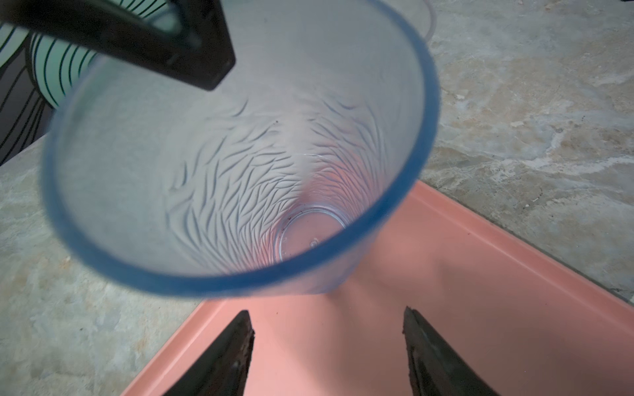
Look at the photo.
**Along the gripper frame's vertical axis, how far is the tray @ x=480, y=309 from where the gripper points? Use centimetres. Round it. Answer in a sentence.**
The up/down move of the end effector in its own frame that lines it up with the tray @ x=480, y=309 is 4 cm down.

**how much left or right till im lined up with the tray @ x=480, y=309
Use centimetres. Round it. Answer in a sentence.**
The arm's lateral step to align the jaws with the tray @ x=480, y=309 is 10 cm right.

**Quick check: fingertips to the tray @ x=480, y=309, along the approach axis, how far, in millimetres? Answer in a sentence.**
The approach-axis offset between the TCP and the tray @ x=480, y=309 is 38 mm.

